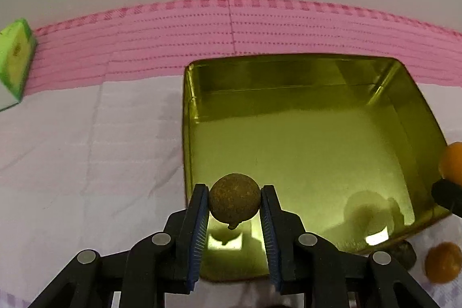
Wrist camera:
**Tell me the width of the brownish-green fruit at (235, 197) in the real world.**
2.6 centimetres

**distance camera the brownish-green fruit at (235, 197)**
11.1 centimetres

